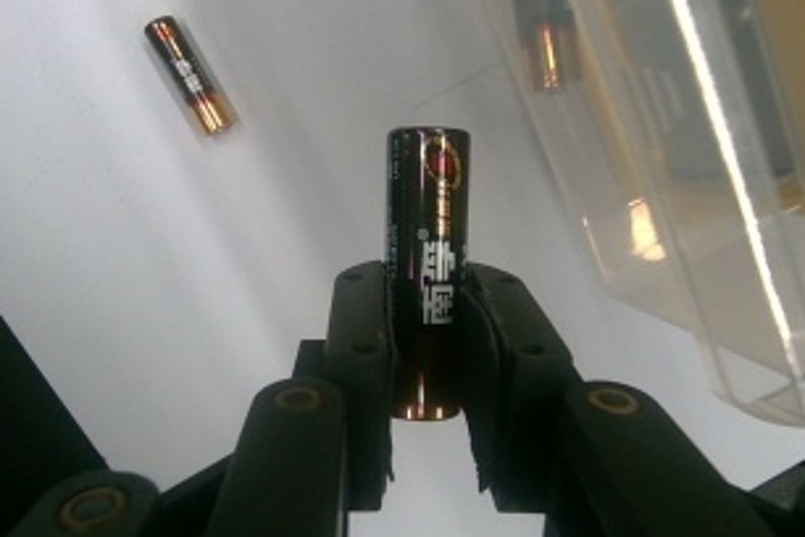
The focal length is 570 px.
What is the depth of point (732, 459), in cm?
32.9
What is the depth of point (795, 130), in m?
0.17
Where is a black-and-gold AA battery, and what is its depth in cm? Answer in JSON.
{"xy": [427, 151], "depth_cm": 9.8}
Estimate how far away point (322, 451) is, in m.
0.06
